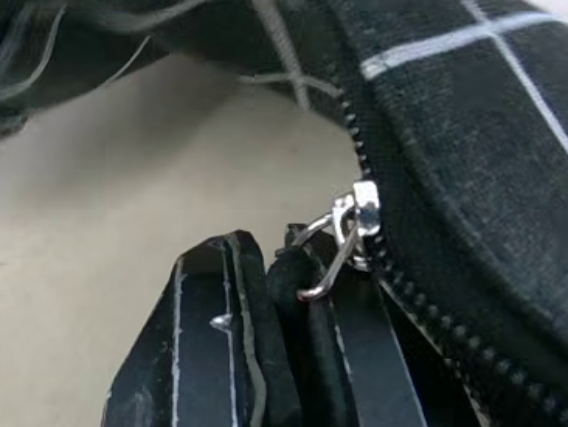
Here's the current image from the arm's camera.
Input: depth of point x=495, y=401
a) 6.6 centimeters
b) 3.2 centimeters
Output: a
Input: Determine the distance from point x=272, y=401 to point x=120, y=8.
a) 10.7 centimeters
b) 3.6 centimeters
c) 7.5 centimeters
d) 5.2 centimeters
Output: c
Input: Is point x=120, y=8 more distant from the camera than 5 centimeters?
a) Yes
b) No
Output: a
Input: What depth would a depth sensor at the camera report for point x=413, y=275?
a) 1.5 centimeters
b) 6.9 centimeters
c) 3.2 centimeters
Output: b
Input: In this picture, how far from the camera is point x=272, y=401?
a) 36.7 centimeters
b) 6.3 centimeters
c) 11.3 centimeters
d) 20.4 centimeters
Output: b
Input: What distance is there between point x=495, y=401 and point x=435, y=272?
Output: 1.4 centimeters
